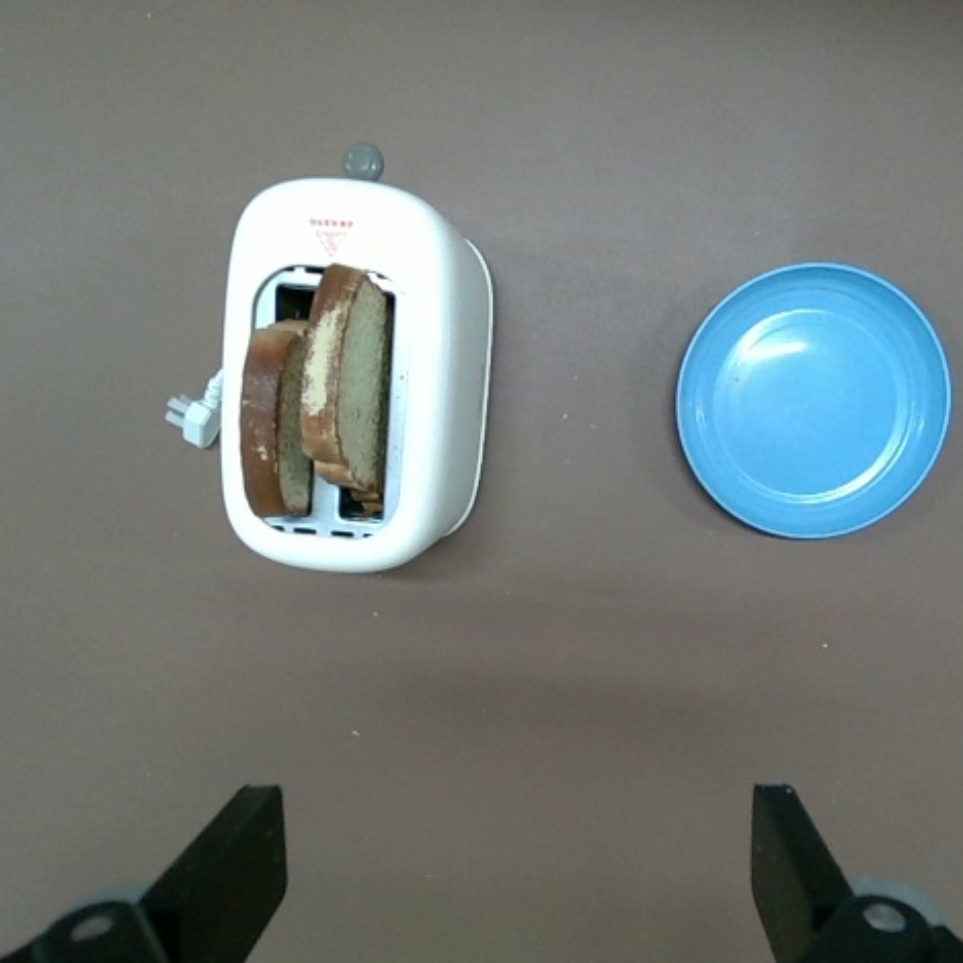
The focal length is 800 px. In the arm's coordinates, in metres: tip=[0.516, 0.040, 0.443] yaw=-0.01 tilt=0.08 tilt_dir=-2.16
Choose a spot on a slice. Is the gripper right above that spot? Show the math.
Slice: at (274, 463)
Where the gripper would land: (582, 493)
Gap right in the image ≈ -0.148 m
Gap up in the image ≈ 0.049 m
Image right, in the arm's axes = (cos(yaw), sin(yaw)) = (cos(-0.01), sin(-0.01)) = (1.000, -0.010)
Image up, in the arm's axes = (-sin(yaw), cos(yaw)) = (0.010, 1.000)
Move = gap right · image right + gap up · image up = -0.148 · (1.000, -0.010) + 0.049 · (0.010, 1.000) = (-0.148, 0.050) m
Goal = tip + move = (0.516, 0.040) + (-0.148, 0.050) = (0.368, 0.090) m
Length of the move = √((-0.148)² + 0.050²) = 0.156 m
Lined up (within 0.02 m)? 0.156 ≥ 0.02, so no
